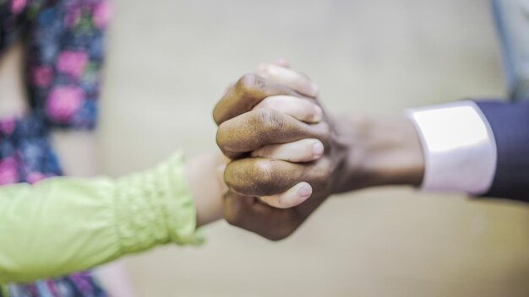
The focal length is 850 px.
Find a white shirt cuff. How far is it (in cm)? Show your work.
Position in the image: (455, 148)
Edges: (438, 105), (475, 194)
Size in the image = √((475 − 438)² + (194 − 105)²) = 96 px
Real size ≈ 7.0 cm
Depth = focal length × real size / size in the image = 850 × 7.0 / 96 = 62.0 cm
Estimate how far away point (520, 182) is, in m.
0.61
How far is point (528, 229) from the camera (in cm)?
87.4
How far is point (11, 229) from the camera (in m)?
0.56
